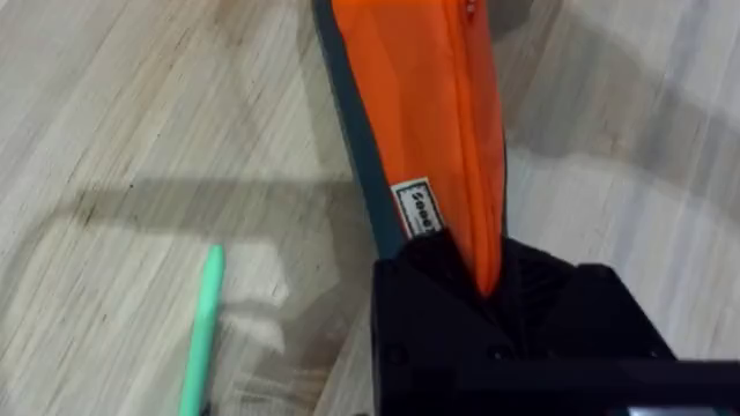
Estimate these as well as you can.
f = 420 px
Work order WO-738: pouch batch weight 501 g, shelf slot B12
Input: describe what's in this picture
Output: A black gripper is at an orange and dark teal zippered pouch on a light wood-grain surface, with a mint green pen-like stick lying to the left.
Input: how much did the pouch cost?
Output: Can't tell from the photo.
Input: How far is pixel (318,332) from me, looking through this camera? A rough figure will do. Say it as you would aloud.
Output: Two hundred thirty-two millimetres
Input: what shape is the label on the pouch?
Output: Roughly rectangular.
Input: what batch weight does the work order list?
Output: The work order lists a batch weight of 501 g.
